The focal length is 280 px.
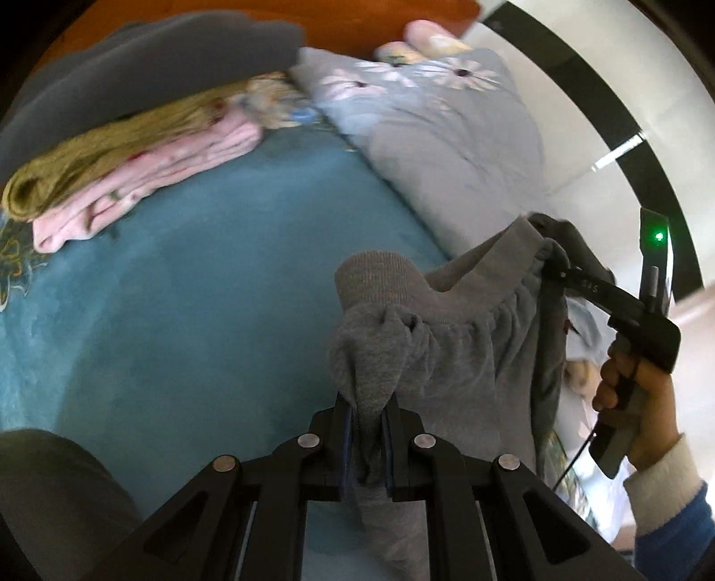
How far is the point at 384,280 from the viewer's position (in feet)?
0.485

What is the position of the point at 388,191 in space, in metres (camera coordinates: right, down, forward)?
(0.044, -0.187, 0.411)

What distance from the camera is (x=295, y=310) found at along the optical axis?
26.0 cm

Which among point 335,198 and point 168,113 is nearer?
point 168,113

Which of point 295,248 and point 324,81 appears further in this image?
point 324,81

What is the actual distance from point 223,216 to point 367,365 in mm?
243

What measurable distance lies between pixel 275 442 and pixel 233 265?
6.60 inches

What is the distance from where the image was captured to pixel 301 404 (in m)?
0.226

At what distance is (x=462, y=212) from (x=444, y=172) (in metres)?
0.089

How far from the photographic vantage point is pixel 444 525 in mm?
44

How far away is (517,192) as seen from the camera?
71.4cm

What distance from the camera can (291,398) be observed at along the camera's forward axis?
0.734 ft

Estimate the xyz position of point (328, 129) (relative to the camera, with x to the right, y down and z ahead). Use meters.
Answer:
(-0.058, -0.319, 0.410)

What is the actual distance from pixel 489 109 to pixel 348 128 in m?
0.549

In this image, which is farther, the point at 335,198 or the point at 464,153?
the point at 464,153

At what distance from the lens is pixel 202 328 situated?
0.678 feet

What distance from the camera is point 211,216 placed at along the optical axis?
0.248m

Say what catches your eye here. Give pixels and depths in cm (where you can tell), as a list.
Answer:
- teal plush bedspread [214,286]: 22.7 cm
- ribbed hem [456,304]
